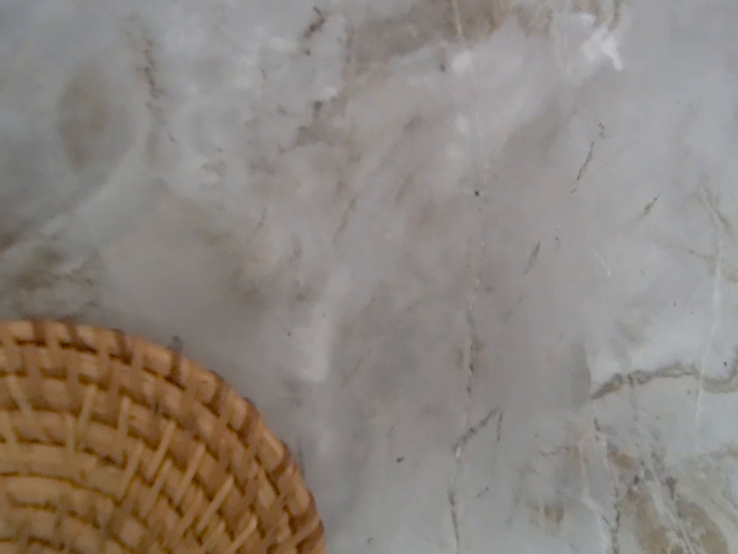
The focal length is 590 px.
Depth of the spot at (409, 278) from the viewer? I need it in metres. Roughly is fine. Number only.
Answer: 0.13
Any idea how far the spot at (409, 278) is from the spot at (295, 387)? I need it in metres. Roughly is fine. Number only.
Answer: 0.03
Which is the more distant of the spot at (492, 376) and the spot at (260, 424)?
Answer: spot at (492, 376)
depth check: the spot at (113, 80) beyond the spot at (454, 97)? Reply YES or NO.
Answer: NO
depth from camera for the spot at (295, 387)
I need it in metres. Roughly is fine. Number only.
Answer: 0.12
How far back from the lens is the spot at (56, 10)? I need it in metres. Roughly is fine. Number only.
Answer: 0.11
